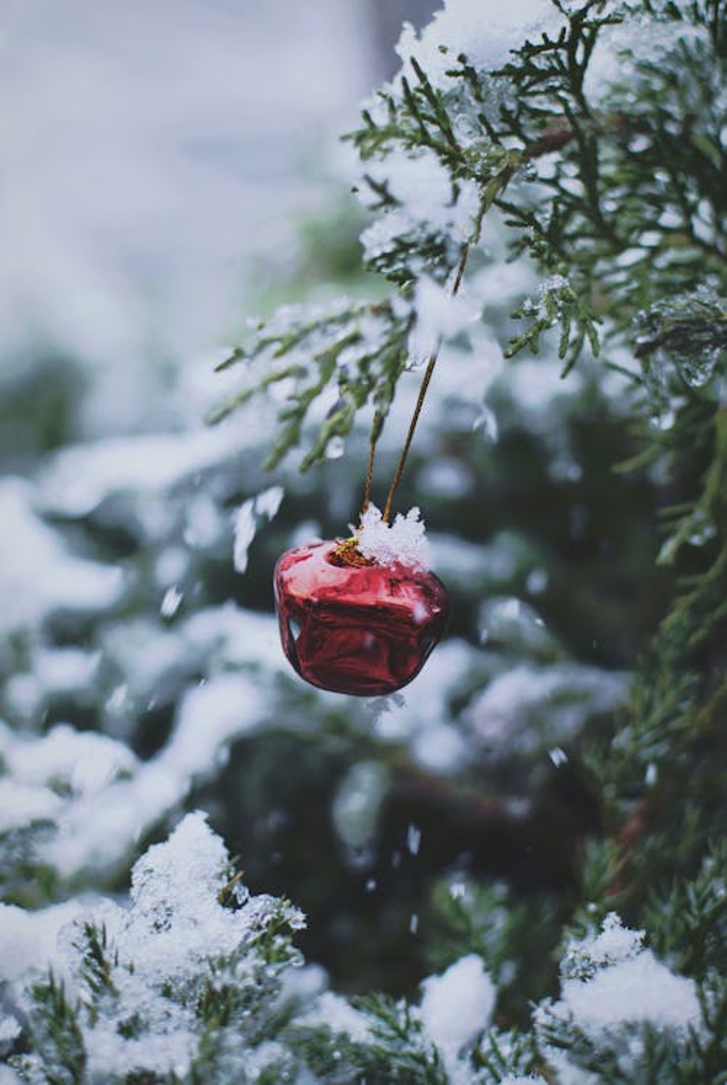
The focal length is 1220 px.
Q1. Width of the red ornament at x=356, y=618 please. (Unit: centimeters) Format: JSON
A1. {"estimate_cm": 2.9}

Q2. From this vantage point, how far off is the red ornament at x=356, y=618 in centimeters? Format: JSON
A2. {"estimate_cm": 20.9}

